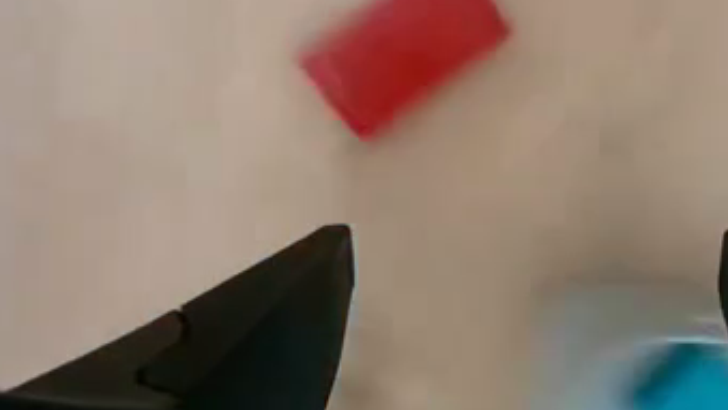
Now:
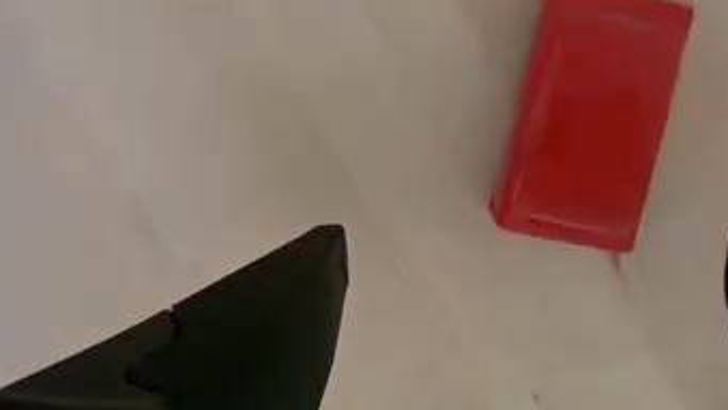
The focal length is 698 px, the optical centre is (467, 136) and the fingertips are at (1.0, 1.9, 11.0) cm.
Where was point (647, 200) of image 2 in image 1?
[395, 119]
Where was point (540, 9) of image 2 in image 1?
out of view
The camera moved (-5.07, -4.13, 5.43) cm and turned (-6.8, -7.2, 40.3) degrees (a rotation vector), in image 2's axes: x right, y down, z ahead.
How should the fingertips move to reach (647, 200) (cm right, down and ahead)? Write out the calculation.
Same point in image 1: (395, 119)
Lens distortion: small
Corrected for the turn = (395, 119) rotated by (6.8, 7.2, -40.3) degrees = (454, 64)
Shift in x = 454 - 647 = -193 px
Pixels from centre = 454 - 467 = -13 px
Depth = (focal length * move right - pixels from centre * move ahead) / shift = (698 * (-5.07) - (-13) * 5.43) / (-193) = (-3538.86 - (-70.59)) / (-193) = -3468.27 / (-193) = 18.0 cm
Right of the camera = (x - centre x) * depth / focal length = (647 - 467) * 18.0 / 698 = 4.6 cm
Down from the camera = (y - centre y) * depth / focal length = (200 - 136) * 18.0 / 698 = 1.7 cm
From the fingertips = (right, down, depth) - fingertips = (4.6, 1.7, 18.0) - (1.0, 1.9, 11.0) = (3.6, -0.2, 7.0) cm
Between the fingers? no
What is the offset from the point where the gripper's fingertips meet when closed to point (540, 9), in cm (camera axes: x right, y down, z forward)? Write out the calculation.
Same point in image 1: out of view, so can't triangulate
Estimated depth: about 17.9 cm
Right of the camera = (x - centre x) * depth / focal length = (540 - 467) * 17.9 / 698 = 1.9 cm
Down from the camera = (y - centre y) * depth / focal length = (9 - 136) * 17.9 / 698 = -3.3 cm
From the fingertips = (right, down, depth) - fingertips = (1.9, -3.3, 17.9) - (1.0, 1.9, 11.0) = (0.9, -5.2, 6.9) cm
Between the fingers? no
